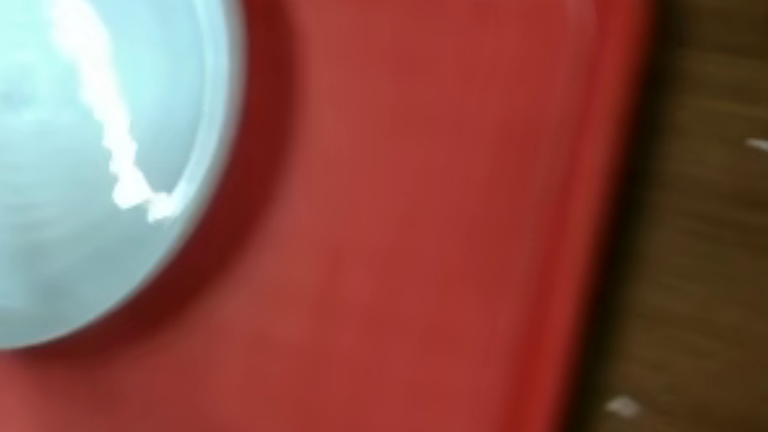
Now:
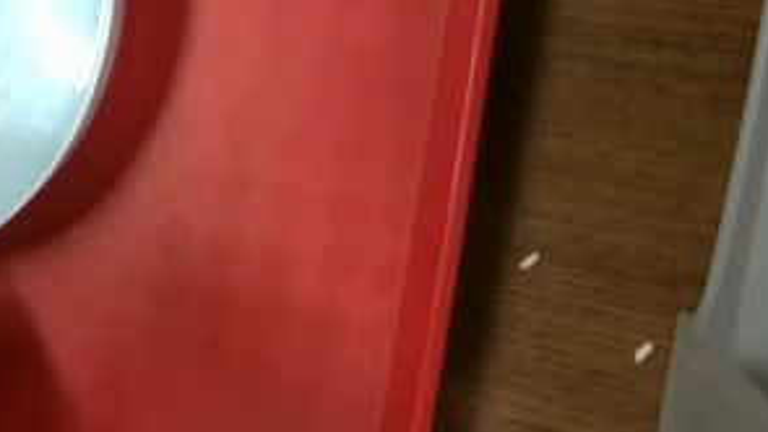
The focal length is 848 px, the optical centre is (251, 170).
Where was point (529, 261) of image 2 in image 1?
[621, 404]
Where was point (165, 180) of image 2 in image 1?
[256, 291]
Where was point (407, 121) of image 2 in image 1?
[508, 256]
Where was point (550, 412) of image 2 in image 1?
out of view
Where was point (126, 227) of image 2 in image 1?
[212, 333]
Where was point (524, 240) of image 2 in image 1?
[618, 384]
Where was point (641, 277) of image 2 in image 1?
out of view
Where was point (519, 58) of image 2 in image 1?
[623, 206]
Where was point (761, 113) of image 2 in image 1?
out of view
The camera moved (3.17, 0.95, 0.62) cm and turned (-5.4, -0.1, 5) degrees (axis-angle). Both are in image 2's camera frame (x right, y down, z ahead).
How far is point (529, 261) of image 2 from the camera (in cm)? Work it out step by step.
Same point in image 1: (621, 404)
Lens distortion: small
Without the rotation = (621, 404) rotated by (5.4, 0.1, -5) degrees = (631, 288)
Parallax in x = 631 - 529 = 102 px
Pixels from centre = 631 - 251 = 380 px
Depth = (focal length · move right - pixels from centre · move ahead) / parallax = (848 · 3.17 - 380 · 0.62) / 102 = (2688.16 - 235.6) / 102 = 2452.56 / 102 = 24.0 cm
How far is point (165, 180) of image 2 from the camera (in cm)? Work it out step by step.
Same point in image 1: (256, 291)
Lens distortion: small
Without the rotation = (256, 291) rotated by (5.4, 0.1, -5) degrees = (264, 209)
Parallax in x = 264 - 165 = 99 px
Pixels from centre = 264 - 251 = 13 px
Depth = (focal length · move right - pixels from centre · move ahead) / parallax = (848 · 3.17 - 13 · 0.62) / 99 = (2688.16 - 8.06) / 99 = 2680.1 / 99 = 27.1 cm
